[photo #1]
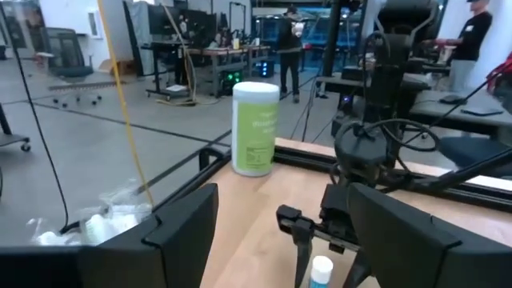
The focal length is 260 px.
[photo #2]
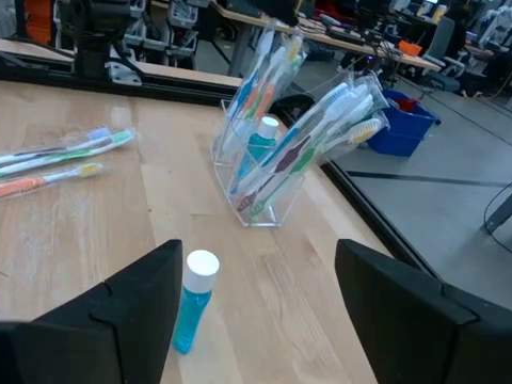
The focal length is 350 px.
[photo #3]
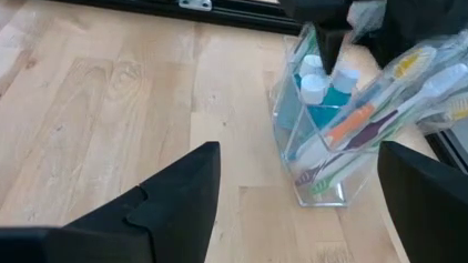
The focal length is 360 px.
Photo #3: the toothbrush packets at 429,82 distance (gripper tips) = 0.174 m.
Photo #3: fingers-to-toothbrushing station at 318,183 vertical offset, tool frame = 0.138 m down.
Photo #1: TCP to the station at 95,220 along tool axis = 0.073 m.
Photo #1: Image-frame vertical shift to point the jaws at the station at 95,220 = Down.
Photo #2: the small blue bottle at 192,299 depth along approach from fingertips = 0.100 m.
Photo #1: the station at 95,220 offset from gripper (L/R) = 0.138 m left.
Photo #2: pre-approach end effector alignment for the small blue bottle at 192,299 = 0.033 m left and 0.095 m down.
